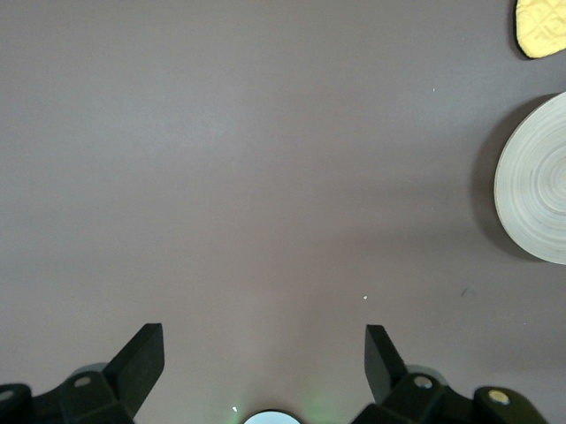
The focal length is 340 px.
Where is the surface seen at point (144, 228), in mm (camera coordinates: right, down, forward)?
(-265, 24, 642)

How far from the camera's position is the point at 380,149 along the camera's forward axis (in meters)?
0.604

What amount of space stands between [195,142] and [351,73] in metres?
0.297

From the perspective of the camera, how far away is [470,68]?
577 millimetres

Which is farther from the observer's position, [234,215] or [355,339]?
[355,339]

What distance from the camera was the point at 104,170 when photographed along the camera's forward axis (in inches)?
24.55

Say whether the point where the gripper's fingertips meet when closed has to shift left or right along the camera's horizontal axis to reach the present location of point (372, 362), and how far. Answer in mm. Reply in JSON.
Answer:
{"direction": "right", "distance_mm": 45}

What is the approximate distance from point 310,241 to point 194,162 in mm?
256

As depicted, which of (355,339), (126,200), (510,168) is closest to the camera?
(510,168)

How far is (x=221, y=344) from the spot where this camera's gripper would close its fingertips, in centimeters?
56.6

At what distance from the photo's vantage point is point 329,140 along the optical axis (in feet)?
1.978

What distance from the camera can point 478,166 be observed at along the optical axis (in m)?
0.607

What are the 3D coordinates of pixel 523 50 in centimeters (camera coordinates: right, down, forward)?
(39.0, -27.2, 55.9)

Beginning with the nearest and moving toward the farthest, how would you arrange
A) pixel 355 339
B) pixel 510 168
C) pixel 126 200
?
pixel 510 168, pixel 126 200, pixel 355 339

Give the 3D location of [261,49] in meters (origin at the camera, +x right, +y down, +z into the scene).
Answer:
(-0.041, -0.281, 0.578)

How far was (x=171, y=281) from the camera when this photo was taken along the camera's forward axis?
2.166 ft

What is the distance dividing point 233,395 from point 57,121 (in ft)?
2.056

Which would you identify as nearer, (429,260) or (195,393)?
(429,260)

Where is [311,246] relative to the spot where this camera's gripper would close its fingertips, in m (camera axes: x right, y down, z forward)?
(0.059, -0.004, 0.476)

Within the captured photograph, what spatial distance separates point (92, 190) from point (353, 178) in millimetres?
480

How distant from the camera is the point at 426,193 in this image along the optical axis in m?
0.617

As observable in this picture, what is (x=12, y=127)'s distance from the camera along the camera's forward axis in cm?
61.4

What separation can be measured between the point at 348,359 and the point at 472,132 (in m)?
0.487

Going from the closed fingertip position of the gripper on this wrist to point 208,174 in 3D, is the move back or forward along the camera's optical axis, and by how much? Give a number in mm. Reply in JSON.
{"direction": "forward", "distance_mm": 454}

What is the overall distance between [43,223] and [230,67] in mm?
457

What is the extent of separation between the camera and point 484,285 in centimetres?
64.8

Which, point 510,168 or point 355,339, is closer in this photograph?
point 510,168
